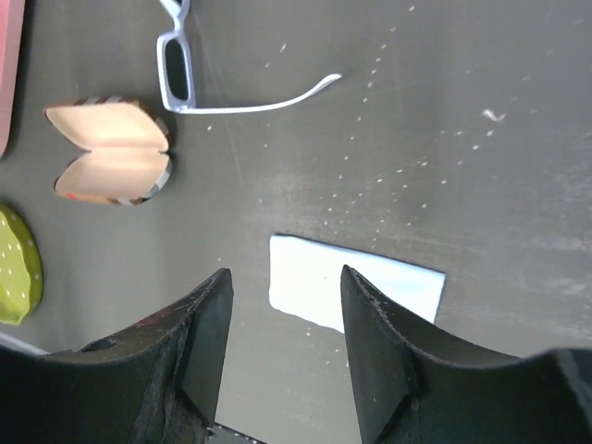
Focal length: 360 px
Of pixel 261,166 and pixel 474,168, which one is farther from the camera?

Pixel 261,166.

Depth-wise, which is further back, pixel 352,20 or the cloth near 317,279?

The cloth near 317,279.

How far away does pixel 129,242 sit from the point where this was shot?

Around 42.0 centimetres.

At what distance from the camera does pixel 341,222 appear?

Around 28.7 centimetres.

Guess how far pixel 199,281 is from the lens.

Around 37.5 centimetres.

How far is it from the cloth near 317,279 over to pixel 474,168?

Around 14.6 centimetres.

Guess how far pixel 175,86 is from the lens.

Around 30.9 centimetres.

